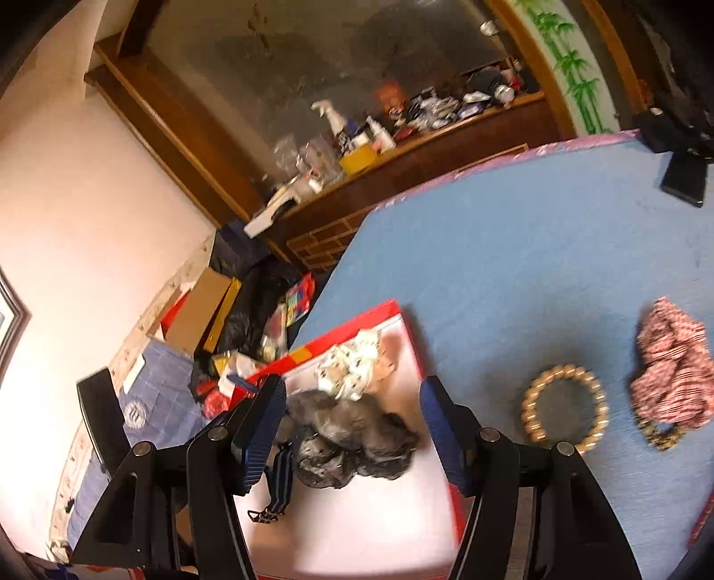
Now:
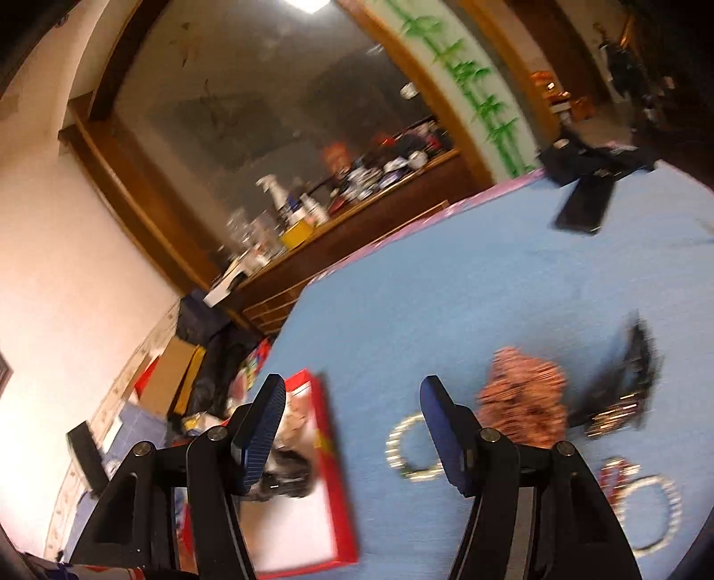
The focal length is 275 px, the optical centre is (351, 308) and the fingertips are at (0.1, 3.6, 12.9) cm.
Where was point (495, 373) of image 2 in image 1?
[656, 326]
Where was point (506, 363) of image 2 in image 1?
[669, 315]
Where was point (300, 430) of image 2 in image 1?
[387, 382]
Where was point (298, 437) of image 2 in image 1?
[385, 392]
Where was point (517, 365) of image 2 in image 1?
[679, 319]
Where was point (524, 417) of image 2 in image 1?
[703, 379]
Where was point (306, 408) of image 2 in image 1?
[395, 352]
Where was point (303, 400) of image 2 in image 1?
[390, 339]
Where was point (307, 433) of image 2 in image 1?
[399, 387]
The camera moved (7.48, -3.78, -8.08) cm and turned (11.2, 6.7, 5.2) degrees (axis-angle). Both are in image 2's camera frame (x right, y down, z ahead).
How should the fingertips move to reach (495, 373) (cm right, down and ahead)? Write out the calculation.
Match in image 1: (656, 326)
Lens distortion: too large to triangulate
Depth ≈ 19.2 cm
Right of the camera ≈ 11.4 cm
Down from the camera ≈ 5.2 cm
Offset = (right, down, depth) − fingertips = (11.4, 5.2, 19.2) − (0.1, 3.6, 12.9) = (11.3, 1.6, 6.3) cm
Between the fingers? no
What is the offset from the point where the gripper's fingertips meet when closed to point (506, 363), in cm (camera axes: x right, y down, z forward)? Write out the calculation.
Match in image 1: (669, 315)
Lens distortion: too large to triangulate
Depth ≈ 18.5 cm
Right of the camera ≈ 11.9 cm
Down from the camera ≈ 4.3 cm
Offset = (right, down, depth) − fingertips = (11.9, 4.3, 18.5) − (0.1, 3.6, 12.9) = (11.8, 0.7, 5.6) cm
Between the fingers? no
